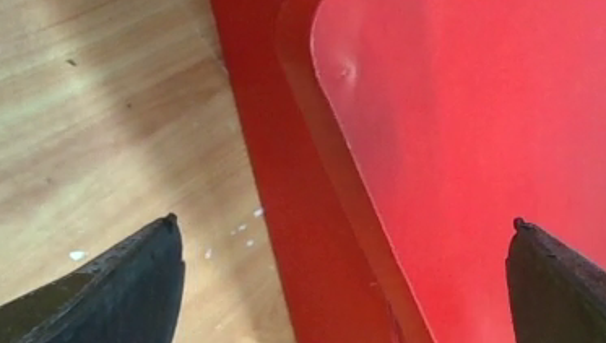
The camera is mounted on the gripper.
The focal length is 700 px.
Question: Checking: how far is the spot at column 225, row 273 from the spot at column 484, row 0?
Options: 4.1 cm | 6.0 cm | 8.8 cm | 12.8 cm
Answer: 12.8 cm

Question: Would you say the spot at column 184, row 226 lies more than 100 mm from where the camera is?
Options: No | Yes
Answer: Yes

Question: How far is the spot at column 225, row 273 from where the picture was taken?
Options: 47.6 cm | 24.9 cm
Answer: 24.9 cm

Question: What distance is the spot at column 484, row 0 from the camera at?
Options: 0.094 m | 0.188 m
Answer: 0.188 m

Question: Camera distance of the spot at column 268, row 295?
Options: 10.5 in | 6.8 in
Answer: 10.5 in

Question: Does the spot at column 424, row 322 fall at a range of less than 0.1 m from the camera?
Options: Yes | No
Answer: No

